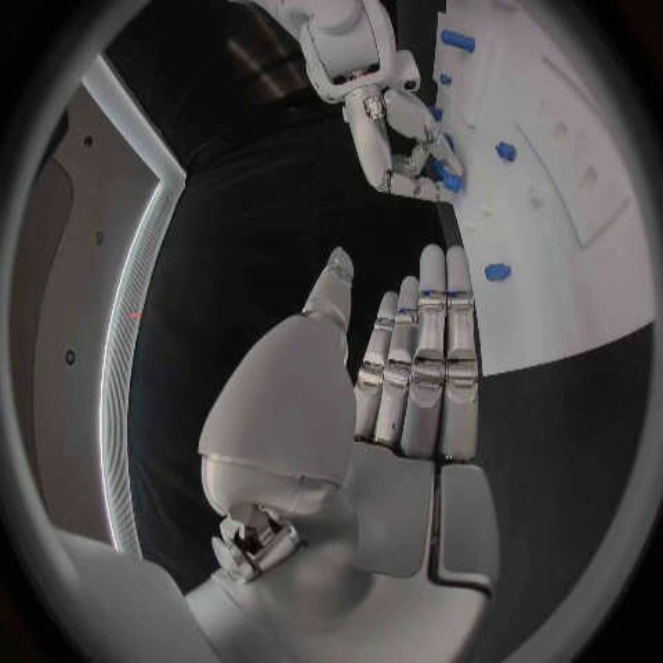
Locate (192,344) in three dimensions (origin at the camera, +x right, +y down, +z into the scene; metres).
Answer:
(-0.645, 0.052, 0.713)

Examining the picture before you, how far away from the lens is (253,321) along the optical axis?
71.3cm

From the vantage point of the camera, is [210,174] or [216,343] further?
[210,174]

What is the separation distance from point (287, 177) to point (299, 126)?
0.511m

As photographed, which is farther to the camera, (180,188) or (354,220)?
(180,188)

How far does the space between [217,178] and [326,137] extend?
837 millimetres

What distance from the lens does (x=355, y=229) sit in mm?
728

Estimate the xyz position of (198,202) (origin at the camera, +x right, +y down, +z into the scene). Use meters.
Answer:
(-1.004, -0.753, 1.049)

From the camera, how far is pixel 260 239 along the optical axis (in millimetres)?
815

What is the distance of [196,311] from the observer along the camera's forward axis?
76.3 centimetres

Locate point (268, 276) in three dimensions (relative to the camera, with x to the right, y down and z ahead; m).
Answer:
(-0.278, -0.180, 0.754)

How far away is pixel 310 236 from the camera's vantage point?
76.4 cm

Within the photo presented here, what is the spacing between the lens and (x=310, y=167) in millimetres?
877

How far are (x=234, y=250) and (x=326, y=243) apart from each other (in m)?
0.477

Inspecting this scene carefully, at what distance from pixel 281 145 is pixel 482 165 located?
1.299 m

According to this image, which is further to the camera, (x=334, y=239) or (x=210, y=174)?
(x=210, y=174)

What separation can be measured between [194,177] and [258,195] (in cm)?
101.3

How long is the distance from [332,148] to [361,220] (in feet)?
1.659

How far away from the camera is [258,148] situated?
1049 mm

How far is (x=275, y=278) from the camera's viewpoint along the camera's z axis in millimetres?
746

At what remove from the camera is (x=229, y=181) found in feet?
3.334
